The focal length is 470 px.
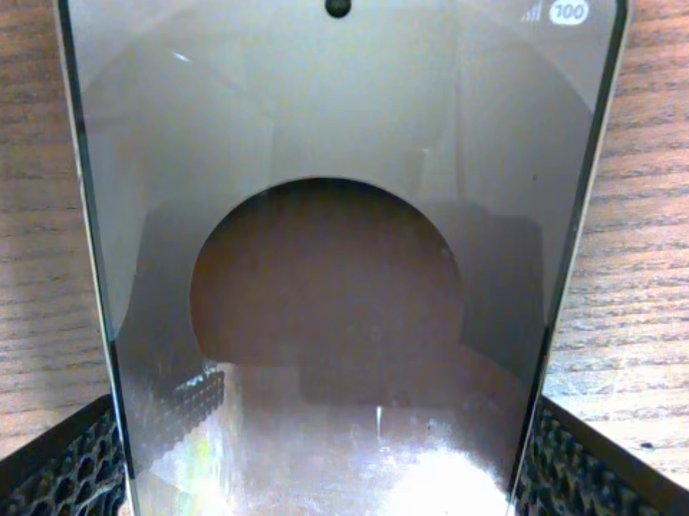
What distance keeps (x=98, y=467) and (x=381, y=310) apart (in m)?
0.06

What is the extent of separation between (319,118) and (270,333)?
4.0 cm

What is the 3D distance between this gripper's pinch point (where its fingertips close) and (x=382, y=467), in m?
0.02

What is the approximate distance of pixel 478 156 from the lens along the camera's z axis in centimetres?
7.8

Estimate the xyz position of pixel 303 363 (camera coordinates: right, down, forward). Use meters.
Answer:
(-0.008, 0.020, 0.090)

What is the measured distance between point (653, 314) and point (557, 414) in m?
0.03

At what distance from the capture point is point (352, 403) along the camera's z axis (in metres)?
0.09

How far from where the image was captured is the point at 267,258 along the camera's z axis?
82 mm

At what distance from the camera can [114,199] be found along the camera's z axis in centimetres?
7.7

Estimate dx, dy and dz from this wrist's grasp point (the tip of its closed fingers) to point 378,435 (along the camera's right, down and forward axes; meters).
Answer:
(0.012, 0.003, 0.002)

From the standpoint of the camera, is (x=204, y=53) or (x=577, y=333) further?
(x=577, y=333)

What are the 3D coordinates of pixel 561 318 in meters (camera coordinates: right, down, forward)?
(0.041, 0.012, 0.090)

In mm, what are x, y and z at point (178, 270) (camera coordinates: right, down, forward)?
(-30, 2, 82)

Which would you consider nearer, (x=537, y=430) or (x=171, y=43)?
(x=171, y=43)

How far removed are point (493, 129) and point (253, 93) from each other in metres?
0.04

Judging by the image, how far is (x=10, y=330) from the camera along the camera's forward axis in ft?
0.28

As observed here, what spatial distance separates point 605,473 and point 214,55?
0.09 metres

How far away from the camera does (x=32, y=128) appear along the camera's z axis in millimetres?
73

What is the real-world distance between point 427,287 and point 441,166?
0.86 inches

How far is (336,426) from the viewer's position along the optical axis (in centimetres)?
9.5

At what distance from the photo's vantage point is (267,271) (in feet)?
0.27

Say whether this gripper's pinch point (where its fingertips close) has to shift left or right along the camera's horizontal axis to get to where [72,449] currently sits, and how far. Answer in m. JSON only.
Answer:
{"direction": "left", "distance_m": 0.040}

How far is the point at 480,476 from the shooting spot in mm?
101

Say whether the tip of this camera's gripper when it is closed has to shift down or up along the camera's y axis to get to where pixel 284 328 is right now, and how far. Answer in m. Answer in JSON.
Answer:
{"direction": "up", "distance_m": 0.021}

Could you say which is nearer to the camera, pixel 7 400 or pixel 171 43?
pixel 171 43
